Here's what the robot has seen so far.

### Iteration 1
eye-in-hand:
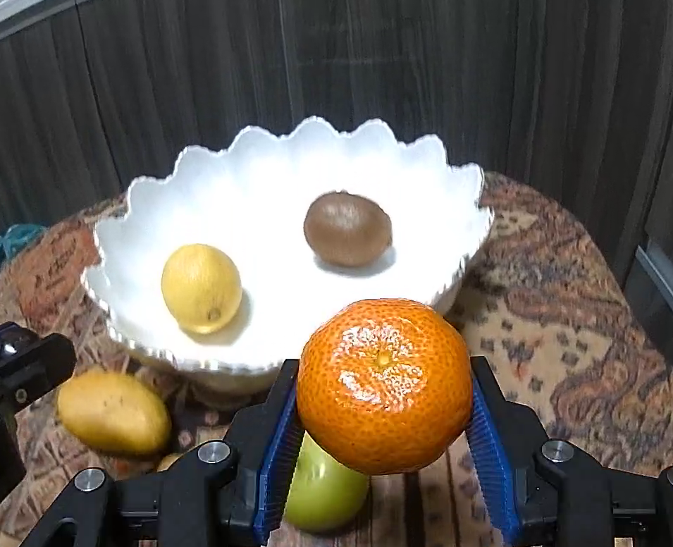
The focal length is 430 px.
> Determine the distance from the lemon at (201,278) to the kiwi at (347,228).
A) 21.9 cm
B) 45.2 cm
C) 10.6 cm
C)
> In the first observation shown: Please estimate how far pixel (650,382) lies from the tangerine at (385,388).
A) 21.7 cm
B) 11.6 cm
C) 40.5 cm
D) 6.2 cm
A)
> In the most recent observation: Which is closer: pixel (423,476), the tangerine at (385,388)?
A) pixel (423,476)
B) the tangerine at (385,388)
B)

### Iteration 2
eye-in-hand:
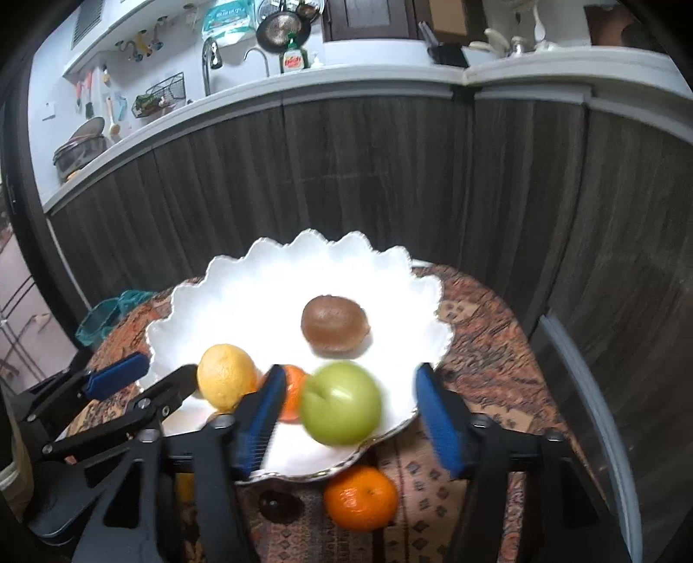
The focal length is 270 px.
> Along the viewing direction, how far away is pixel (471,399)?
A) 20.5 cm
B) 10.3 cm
A)
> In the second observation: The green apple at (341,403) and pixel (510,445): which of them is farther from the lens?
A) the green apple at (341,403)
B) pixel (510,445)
A)
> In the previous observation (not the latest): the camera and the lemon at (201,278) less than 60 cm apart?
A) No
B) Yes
B)
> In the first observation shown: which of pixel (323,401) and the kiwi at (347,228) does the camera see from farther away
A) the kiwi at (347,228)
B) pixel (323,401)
A)
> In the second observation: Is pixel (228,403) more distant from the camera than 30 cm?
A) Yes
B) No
B)
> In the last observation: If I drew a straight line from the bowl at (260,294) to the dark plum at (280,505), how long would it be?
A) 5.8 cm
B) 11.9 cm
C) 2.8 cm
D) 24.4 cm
D)
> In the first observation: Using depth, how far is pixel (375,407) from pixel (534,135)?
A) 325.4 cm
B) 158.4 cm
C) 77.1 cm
C)
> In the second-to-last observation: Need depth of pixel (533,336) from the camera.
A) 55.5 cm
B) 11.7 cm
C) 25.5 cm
C)
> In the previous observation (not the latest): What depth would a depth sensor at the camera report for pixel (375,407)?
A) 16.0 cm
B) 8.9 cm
B)
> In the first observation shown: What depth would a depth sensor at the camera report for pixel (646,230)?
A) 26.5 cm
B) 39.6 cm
B)
